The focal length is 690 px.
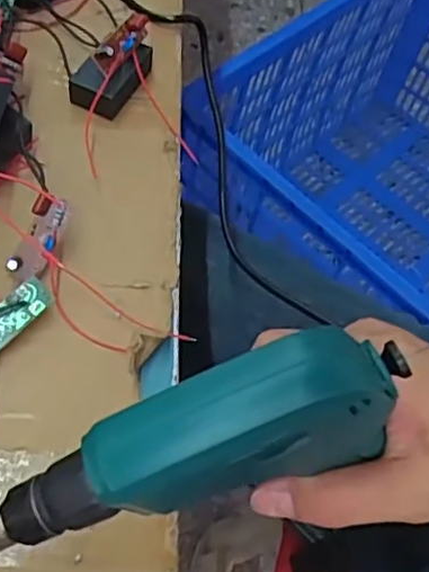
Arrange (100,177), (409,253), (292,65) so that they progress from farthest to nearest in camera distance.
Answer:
(409,253), (292,65), (100,177)

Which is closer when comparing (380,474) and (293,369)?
(293,369)

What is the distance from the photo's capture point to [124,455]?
0.659 ft

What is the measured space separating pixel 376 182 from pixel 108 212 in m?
1.089

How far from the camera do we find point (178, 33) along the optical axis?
424mm

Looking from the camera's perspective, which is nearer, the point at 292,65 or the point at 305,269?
the point at 305,269

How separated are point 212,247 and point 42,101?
17.2 cm

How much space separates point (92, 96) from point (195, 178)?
601 millimetres

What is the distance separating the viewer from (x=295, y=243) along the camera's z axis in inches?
36.37

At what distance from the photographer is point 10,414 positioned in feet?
0.974

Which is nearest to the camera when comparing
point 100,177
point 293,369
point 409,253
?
point 293,369

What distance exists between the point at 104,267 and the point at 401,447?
0.157 m

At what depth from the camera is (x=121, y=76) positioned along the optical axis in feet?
1.236

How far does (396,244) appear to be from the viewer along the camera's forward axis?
51.06 inches

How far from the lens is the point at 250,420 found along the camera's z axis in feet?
0.645

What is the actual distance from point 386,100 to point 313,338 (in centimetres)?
131.8

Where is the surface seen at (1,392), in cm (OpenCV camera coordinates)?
(-9.4, 4.7, 29.9)

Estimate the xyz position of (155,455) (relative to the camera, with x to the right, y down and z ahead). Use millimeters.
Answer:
(-17, 48, 198)

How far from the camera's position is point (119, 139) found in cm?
37.8

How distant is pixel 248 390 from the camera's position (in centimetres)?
19.9

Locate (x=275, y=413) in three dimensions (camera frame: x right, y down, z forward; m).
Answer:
(0.017, 0.035, 0.197)

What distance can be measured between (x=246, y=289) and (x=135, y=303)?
0.579 ft
